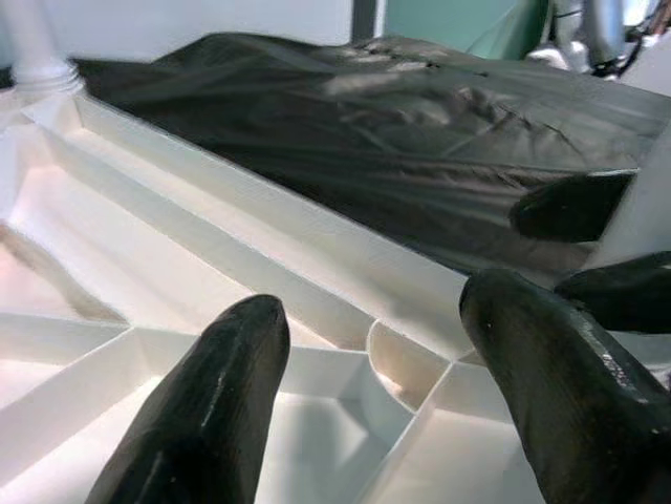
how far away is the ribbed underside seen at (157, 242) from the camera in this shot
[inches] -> 8.8 in
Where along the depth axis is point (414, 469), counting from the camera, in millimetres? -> 131 mm
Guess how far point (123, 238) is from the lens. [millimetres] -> 226 mm
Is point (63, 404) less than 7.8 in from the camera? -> yes
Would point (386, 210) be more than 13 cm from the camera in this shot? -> yes
